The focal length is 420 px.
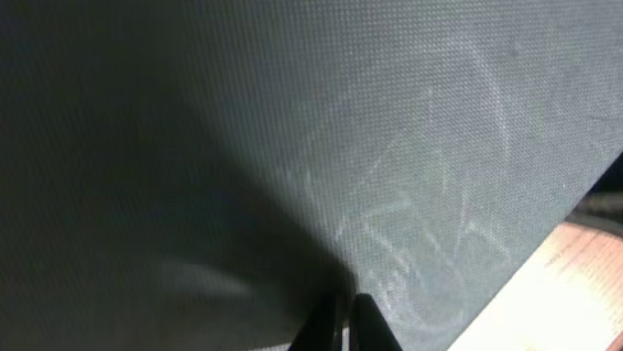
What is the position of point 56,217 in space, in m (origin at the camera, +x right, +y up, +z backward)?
(-0.041, -0.007, -0.070)

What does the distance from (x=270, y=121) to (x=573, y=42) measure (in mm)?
66

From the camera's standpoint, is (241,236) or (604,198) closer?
(241,236)

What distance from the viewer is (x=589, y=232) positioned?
237 mm

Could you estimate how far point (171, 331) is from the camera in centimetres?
8.4

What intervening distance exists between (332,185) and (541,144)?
5.0cm

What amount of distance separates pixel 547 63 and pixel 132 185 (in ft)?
0.275

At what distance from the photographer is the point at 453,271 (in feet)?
0.319

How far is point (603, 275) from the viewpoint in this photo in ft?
0.833

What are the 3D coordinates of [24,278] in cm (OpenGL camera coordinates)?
(-4.7, -1.7, -7.3)

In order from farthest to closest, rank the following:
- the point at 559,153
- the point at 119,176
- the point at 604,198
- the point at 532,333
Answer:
the point at 532,333 → the point at 604,198 → the point at 559,153 → the point at 119,176

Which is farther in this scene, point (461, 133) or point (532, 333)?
point (532, 333)

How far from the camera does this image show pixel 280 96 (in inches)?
2.88

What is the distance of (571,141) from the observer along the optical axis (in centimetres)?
9.2

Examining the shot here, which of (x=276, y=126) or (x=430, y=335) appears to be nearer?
(x=276, y=126)

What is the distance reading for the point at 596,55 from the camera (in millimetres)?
84

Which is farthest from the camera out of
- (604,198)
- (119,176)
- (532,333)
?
(532,333)

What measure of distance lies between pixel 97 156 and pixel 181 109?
0.049ft

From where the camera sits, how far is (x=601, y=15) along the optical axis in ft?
0.266

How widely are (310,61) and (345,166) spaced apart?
2.1 cm

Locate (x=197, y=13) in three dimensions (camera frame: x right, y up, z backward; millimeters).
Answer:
(-18, 25, -65)

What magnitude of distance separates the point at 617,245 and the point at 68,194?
297 millimetres

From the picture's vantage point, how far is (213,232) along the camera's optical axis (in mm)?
78
